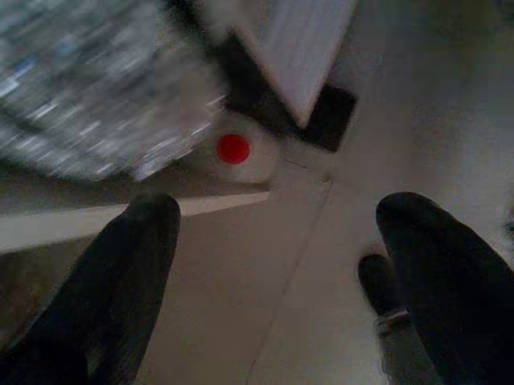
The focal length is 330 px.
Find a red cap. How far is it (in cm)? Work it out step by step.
Position in the image: (235, 148)
Opposite edges: (217, 149), (250, 149)
Size in pixels = 250 - 217 = 33 px
Real size: about 5.1 cm
Depth = focal length * real size / size in pixels = 330 * 5.1 / 33 = 51.0 cm
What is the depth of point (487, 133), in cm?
57.8
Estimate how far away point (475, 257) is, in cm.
6.8
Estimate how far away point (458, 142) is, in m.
0.590
